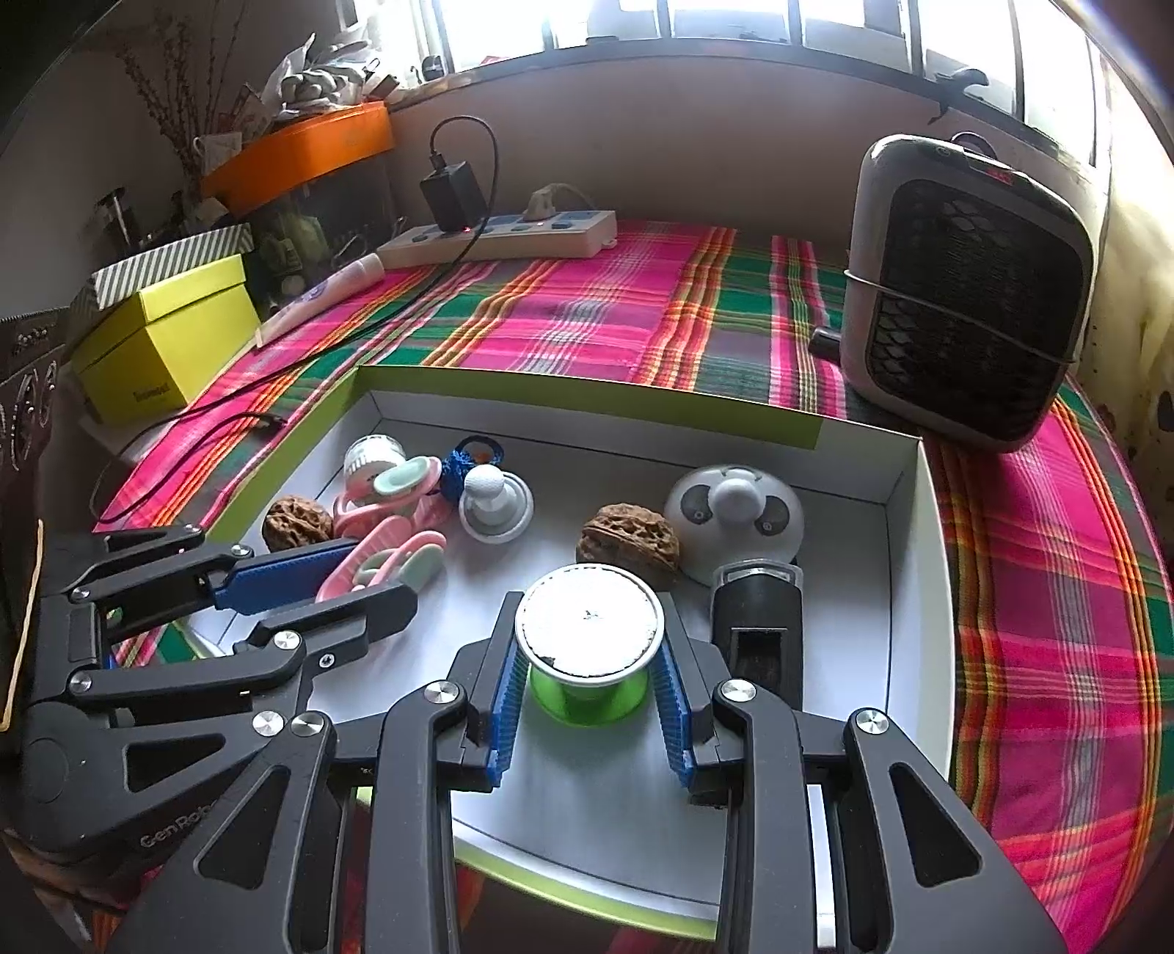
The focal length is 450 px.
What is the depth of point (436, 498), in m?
0.16
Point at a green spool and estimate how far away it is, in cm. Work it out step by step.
Position in the image: (587, 646)
Endpoints: (517, 645), (661, 645)
Size in pixels = 661 − 517 = 144 px
Real size ≈ 3.2 cm
Distance from the camera = focal length × real size ÷ size in pixels = 450 × 3.2 ÷ 144 = 10.0 cm
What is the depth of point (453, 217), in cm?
37.3
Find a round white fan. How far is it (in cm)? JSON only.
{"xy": [734, 525], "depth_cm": 12.9}
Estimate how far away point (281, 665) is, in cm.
8.3
